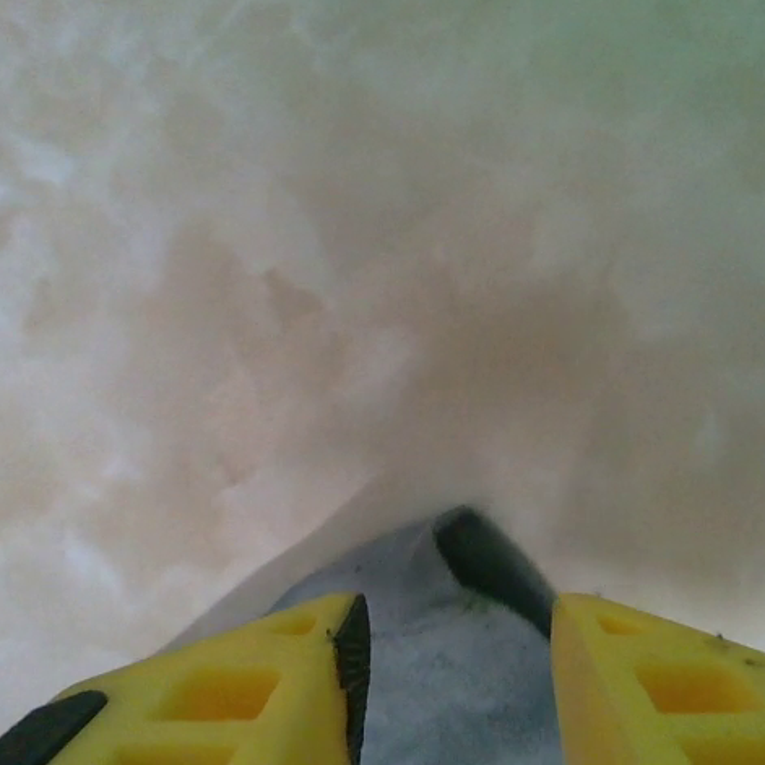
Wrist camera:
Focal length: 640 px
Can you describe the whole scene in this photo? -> Two yellow gripper fingers with dark pads reach in from the bottom of the view, with a grey, fabric-like item that has a dark edge between them. Behind it is a blurry, mottled surface in beige and whitish tones, with a greenish tint toward the upper right.
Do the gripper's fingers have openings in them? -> Yes, the fingers have openings in them.
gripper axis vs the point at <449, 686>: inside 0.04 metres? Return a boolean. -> true
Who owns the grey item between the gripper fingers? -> The photo can't tell us who owns the grey item.
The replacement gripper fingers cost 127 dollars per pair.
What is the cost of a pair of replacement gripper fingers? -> A pair of replacement gripper fingers costs 127 dollars.
